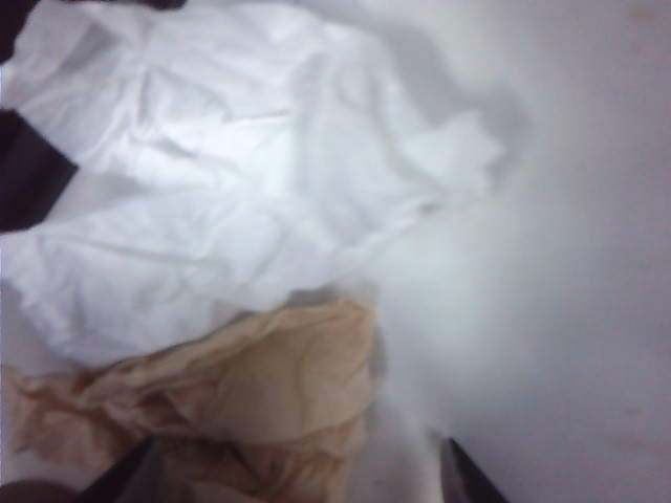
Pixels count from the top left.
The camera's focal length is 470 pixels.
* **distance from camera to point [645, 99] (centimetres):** 8
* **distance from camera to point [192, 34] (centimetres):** 12
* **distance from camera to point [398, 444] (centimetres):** 11
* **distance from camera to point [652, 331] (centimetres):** 8
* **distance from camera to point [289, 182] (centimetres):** 12
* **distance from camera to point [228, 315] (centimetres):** 13
